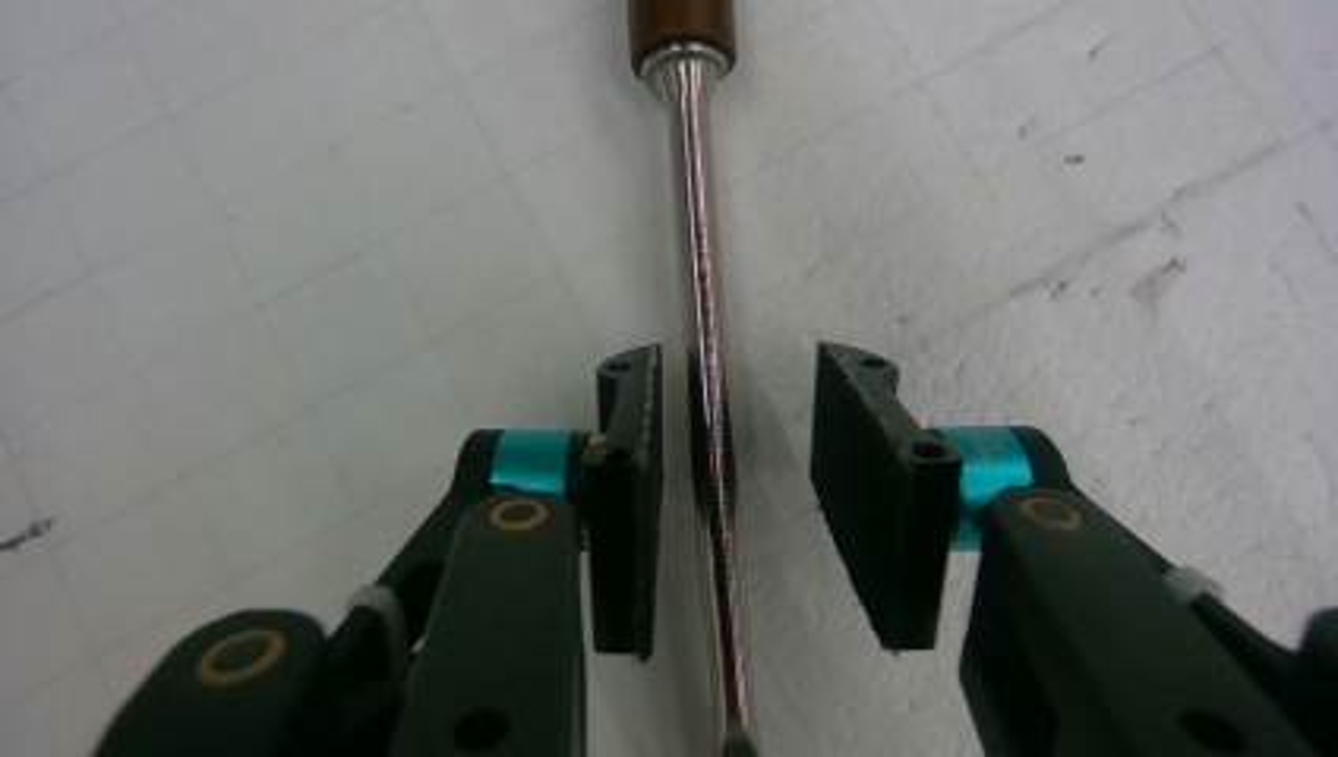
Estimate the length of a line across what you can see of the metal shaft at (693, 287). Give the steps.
Actual size ≈ 9.2 cm
Edges: (683, 45), (707, 621)
Size in pixels = √((707 - 683)² + (621 - 45)²) = 576 px
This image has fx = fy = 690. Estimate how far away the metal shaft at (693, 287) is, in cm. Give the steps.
Depth = focal length × actual size / size in pixels = 690 × 9.2 / 576 = 11.0 cm
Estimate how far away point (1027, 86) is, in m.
0.12
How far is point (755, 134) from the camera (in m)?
0.12
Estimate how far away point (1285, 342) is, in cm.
11.3
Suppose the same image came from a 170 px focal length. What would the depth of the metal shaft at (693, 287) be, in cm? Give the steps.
Depth = focal length × actual size / size in pixels = 170 × 9.2 / 576 = 2.7 cm
